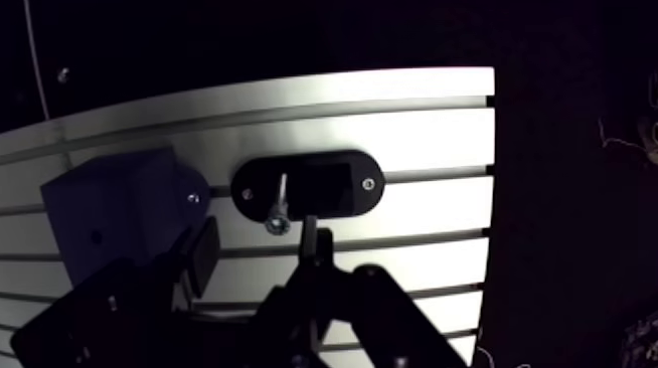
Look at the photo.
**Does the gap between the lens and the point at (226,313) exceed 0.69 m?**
no

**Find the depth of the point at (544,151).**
1.24 m

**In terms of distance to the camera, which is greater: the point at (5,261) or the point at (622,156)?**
the point at (622,156)

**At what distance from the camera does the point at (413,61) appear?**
1.16 m

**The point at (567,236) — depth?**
1.33 m

